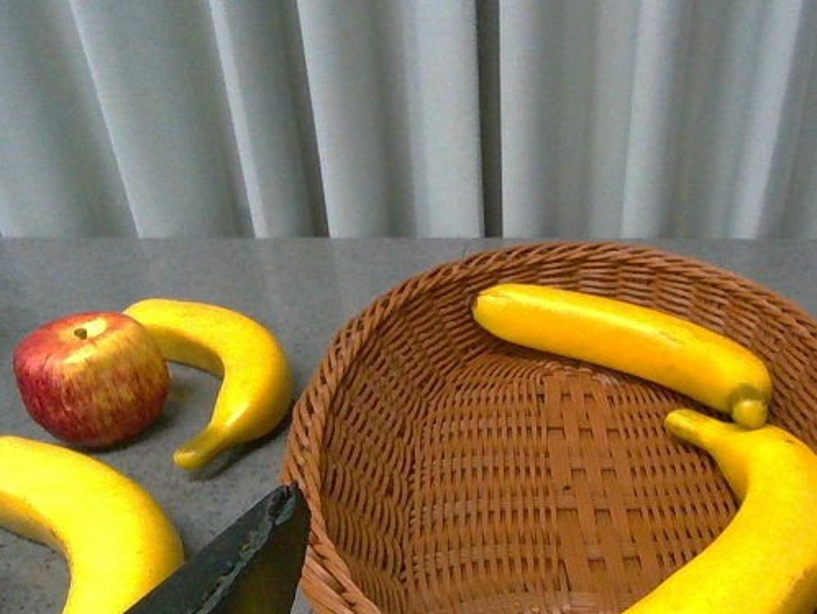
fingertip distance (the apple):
32.6 centimetres
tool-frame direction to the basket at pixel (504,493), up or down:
down
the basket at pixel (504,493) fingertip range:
22.0 centimetres
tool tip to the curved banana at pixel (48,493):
27.8 centimetres
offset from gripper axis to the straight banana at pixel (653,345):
7.8 centimetres to the right, then 11.2 centimetres down
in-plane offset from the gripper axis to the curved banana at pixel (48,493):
20.6 centimetres to the left, then 12.7 centimetres down
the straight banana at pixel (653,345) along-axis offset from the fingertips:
24.4 centimetres
